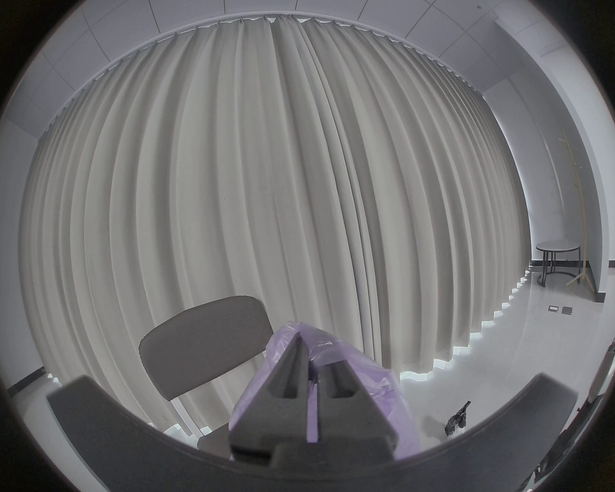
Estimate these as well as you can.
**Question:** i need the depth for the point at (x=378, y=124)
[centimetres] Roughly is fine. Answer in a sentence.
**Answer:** Looking through the camera, the point at (x=378, y=124) is about 68 centimetres away.

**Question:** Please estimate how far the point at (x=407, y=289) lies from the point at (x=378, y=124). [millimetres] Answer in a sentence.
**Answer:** The segment joining the point at (x=407, y=289) and the point at (x=378, y=124) has a length of 830 millimetres.

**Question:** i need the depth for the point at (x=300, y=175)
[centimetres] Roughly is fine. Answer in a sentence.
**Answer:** The estimated depth of the point at (x=300, y=175) from the camera is 59 centimetres.

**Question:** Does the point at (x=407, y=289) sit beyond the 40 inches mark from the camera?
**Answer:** no

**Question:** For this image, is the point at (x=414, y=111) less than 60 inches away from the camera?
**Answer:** yes

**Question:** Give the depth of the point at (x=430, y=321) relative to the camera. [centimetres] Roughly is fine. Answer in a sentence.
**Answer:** From the lens, the point at (x=430, y=321) is about 69 centimetres away.

